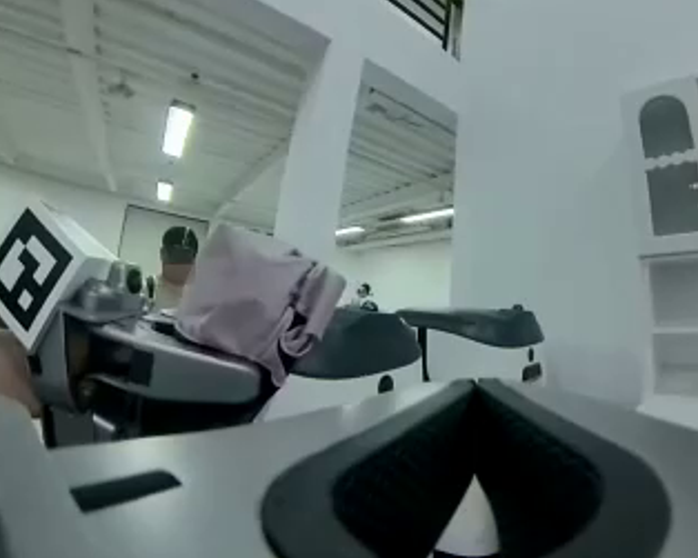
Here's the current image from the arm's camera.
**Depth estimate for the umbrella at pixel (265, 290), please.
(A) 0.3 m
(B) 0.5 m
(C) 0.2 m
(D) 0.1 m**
C

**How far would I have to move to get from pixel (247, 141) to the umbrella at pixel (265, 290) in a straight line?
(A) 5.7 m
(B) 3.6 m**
B

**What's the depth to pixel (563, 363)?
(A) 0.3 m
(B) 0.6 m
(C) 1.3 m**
C

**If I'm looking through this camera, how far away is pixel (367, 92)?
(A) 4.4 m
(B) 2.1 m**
B

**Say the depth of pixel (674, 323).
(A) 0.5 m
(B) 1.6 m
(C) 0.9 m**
C

